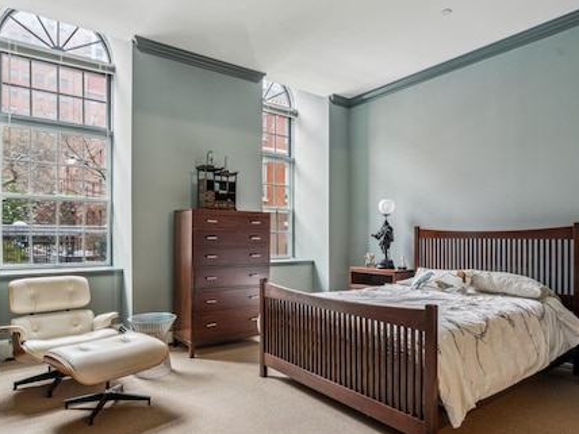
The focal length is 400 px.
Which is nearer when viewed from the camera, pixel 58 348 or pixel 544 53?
pixel 58 348

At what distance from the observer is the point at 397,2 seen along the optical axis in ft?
11.4

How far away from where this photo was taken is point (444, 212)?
4.62 meters

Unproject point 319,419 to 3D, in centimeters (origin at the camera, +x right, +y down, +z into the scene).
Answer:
(19, 129, 249)

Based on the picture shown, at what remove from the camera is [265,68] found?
4907mm

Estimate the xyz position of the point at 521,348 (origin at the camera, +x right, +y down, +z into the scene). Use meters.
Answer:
(1.55, 0.88, 2.66)

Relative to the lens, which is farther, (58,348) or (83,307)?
(83,307)

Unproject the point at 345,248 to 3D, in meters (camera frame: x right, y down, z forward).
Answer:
(0.81, 0.46, 5.81)

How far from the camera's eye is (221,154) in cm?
478

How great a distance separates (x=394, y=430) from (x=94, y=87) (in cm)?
437

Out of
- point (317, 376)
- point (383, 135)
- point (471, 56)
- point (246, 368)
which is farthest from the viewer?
point (383, 135)

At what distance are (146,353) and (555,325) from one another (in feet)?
10.0

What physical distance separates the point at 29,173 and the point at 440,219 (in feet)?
14.3

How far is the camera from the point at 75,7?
11.9 ft

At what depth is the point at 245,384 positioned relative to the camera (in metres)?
3.11

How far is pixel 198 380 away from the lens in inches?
126

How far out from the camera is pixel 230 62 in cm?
477

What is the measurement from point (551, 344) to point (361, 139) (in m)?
3.53

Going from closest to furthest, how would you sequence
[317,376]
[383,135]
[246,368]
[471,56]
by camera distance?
[317,376], [246,368], [471,56], [383,135]

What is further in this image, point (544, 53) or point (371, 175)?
point (371, 175)

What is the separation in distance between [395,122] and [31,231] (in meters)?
4.32

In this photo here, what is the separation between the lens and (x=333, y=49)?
4.37 meters

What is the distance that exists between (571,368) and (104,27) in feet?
17.5
